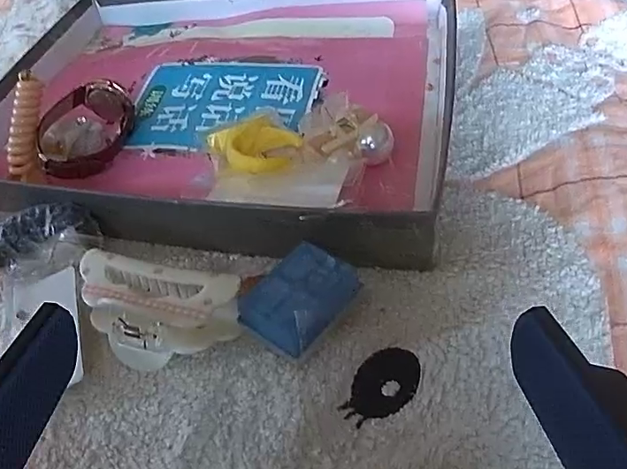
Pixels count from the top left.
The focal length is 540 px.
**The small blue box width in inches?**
1.7 inches

